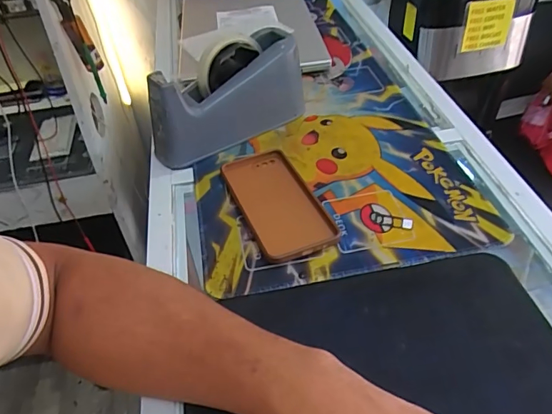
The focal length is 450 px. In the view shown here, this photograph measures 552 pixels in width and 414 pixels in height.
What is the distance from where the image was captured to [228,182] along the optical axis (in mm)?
507

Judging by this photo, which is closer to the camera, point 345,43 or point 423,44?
point 345,43

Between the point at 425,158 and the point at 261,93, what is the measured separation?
21.3 cm

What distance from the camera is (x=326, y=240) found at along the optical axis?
16.99 inches

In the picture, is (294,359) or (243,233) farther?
(243,233)

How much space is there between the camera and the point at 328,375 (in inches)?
10.68

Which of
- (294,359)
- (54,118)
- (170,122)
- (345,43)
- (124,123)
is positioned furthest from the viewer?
(124,123)

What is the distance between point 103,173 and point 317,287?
715 millimetres

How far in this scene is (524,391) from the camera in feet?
1.11

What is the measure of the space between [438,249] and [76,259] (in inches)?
12.53

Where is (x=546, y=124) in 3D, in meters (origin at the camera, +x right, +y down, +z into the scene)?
(0.825, -0.251, 1.366)

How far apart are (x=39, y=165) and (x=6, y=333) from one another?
775 mm

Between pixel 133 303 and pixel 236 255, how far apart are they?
131 mm

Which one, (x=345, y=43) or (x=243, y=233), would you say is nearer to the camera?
(x=243, y=233)

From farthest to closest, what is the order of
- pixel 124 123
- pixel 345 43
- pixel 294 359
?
pixel 124 123 → pixel 345 43 → pixel 294 359

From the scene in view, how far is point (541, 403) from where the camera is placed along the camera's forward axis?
1.086 feet

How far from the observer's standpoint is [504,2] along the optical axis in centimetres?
102.1

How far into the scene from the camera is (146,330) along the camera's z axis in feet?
1.00

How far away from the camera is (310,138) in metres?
0.56

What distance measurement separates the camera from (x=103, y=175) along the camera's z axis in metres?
0.98

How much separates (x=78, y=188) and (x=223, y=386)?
0.82 m

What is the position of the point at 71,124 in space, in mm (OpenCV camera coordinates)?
(-482, -194, 1057)

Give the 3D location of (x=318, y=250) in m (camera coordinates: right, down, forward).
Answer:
(0.040, 0.042, 0.425)
